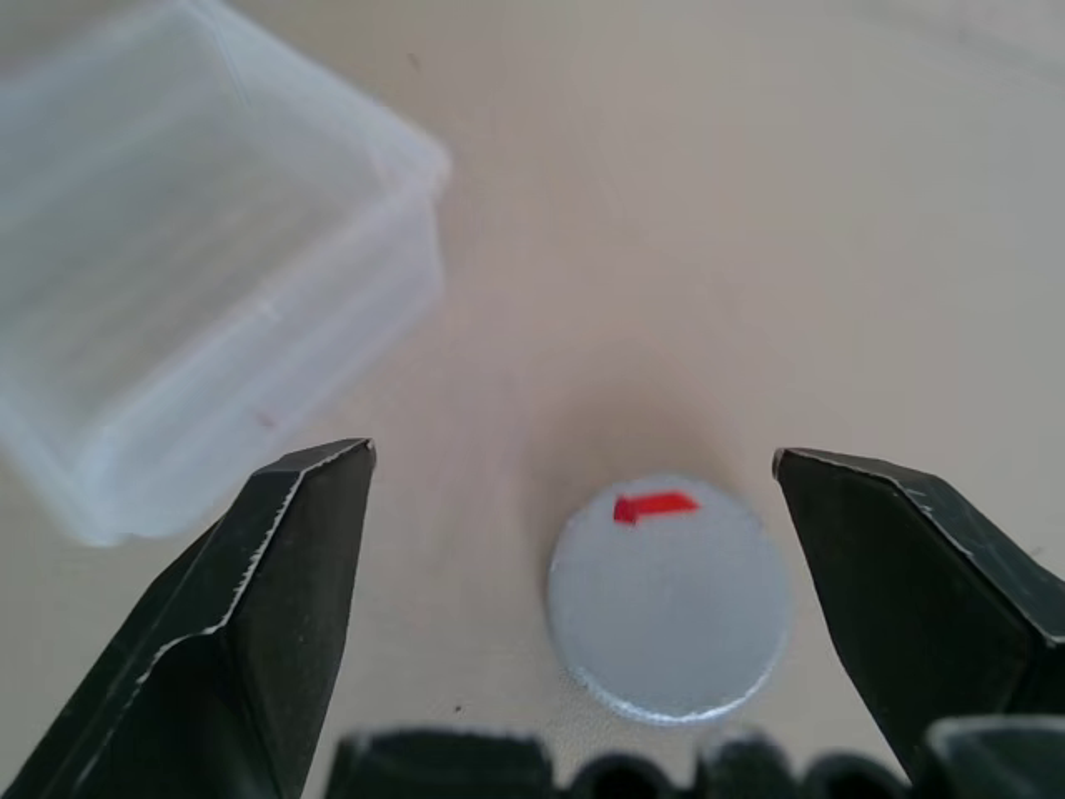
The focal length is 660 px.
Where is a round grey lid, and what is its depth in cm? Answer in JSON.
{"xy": [668, 583], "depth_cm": 16.0}
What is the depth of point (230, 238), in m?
0.23
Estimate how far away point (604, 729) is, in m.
0.15
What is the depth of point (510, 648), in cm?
16.8
